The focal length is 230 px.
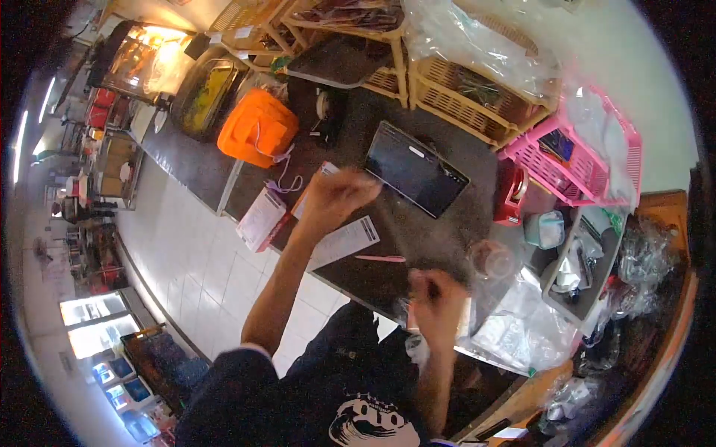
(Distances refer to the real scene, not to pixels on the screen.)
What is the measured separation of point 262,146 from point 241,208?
0.262m

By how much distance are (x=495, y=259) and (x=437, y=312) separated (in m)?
0.231

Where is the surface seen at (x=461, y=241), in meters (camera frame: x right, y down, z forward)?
(0.295, 0.060, 0.603)

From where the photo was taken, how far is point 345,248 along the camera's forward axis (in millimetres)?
664

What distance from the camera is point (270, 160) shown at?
0.625 m

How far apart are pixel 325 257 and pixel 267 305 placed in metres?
0.358

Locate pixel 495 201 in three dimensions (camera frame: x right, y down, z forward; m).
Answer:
(0.388, -0.053, 0.557)

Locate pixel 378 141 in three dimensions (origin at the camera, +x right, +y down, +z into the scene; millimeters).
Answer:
(60, -223, 615)

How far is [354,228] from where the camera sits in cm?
65.6

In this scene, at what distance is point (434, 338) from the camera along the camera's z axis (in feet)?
0.898

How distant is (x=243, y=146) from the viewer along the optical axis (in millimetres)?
548

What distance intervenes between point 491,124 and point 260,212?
74.2 centimetres

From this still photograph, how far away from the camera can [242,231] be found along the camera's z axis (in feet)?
2.138

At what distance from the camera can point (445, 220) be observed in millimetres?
616

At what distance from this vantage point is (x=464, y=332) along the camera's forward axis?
1.592 ft

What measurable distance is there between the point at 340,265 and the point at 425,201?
30.5cm

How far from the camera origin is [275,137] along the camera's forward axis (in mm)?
577
